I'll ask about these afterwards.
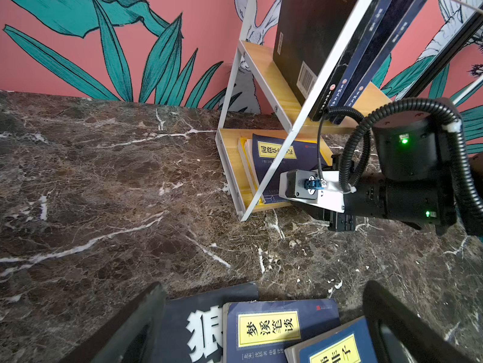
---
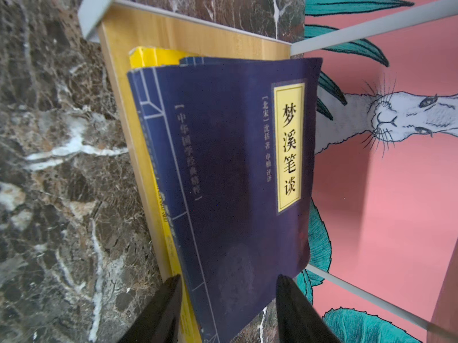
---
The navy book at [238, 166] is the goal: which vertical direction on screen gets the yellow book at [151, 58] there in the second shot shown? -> down
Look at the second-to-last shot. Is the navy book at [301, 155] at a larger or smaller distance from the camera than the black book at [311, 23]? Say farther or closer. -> farther
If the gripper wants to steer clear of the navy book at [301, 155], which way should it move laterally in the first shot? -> left
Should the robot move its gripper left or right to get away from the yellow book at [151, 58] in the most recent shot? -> right
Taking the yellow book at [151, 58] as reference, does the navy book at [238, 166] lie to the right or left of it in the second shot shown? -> right
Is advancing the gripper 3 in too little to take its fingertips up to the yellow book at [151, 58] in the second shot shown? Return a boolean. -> false
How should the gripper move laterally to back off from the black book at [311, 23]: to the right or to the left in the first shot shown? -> left
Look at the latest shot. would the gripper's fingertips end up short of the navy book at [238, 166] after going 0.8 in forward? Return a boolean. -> true
